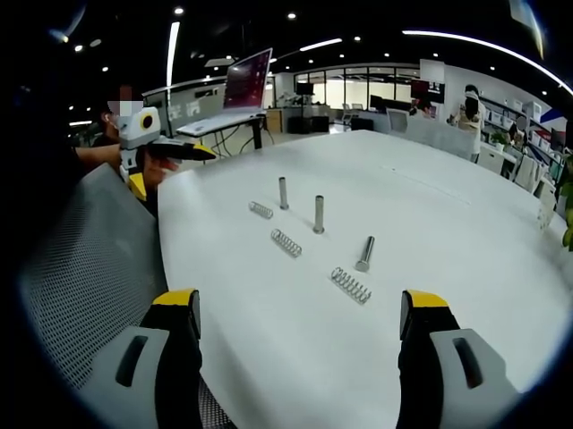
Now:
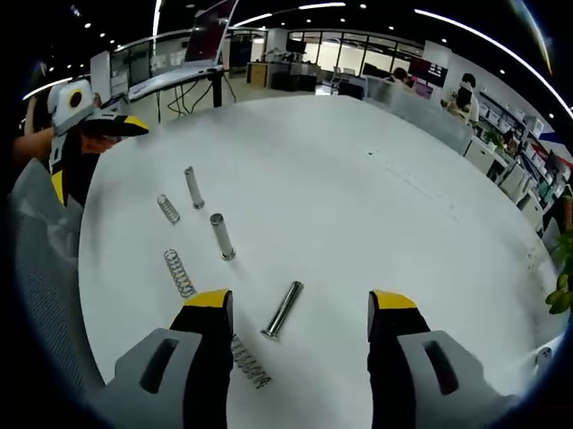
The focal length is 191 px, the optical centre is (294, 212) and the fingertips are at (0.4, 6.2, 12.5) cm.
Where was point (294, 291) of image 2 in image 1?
[370, 242]
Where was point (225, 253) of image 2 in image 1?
[318, 228]
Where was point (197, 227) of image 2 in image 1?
[289, 219]
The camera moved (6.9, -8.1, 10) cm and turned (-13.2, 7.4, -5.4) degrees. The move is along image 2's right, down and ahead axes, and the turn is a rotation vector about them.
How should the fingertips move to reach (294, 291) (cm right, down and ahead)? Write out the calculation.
Match in image 1: (370, 242)
Lens distortion: small
Without the rotation = (370, 242) rotated by (13.2, -7.4, 5.4) degrees = (341, 203)
Shift in y = 203 - 291 = -88 px
Pixels from centre = 203 - 212 = -9 px
Depth = (focal length * move down - pixels from centre * move ahead) / shift = (191 * (-8.1) - (-9) * 10) / (-88) = (-1547.1 - (-90)) / (-88) = -1457.1 / (-88) = 16.6 cm
Right of the camera ≈ 0.1 cm
Down from the camera ≈ 7.4 cm
From the fingertips = (right, down, depth) - fingertips = (0.1, 7.4, 16.6) - (0.4, 6.2, 12.5) = (-0.3, 1.2, 4.1) cm
Would the fingertips close on that exact spot? no
